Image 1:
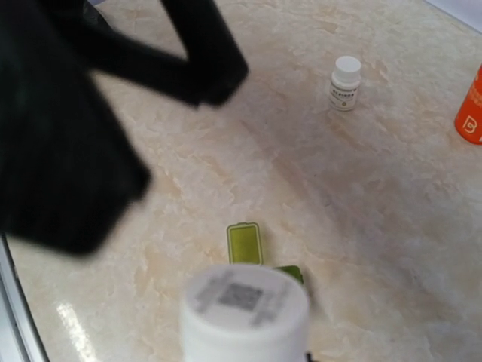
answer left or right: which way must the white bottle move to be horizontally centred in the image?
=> left
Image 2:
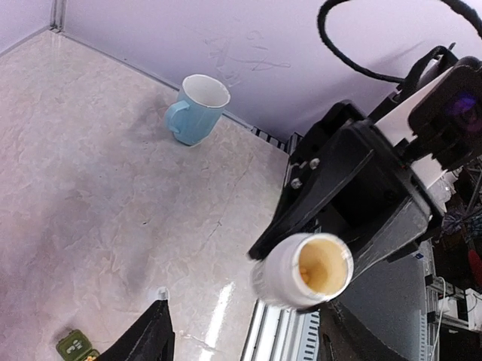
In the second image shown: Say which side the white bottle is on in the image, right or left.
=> right
